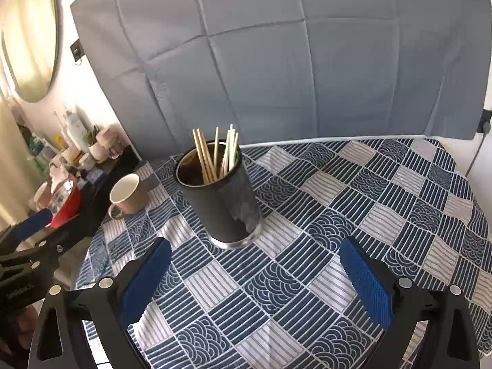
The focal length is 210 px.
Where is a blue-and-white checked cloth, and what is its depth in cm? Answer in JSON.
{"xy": [271, 316], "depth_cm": 27.1}
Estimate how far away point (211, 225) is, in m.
0.33
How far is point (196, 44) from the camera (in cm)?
38.3
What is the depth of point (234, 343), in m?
0.25
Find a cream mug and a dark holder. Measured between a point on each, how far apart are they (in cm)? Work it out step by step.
Cream mug: at (129, 196), depth: about 43.9 cm
Dark holder: at (225, 206), depth: about 29.9 cm
Gap across the image: about 25.6 cm
Depth gap = 43.9 - 29.9 = 14.0 cm
Straight-line distance = sqrt(gap across the image^2 + depth gap^2) = sqrt(25.6^2 + 14.0^2) = 29.2 cm
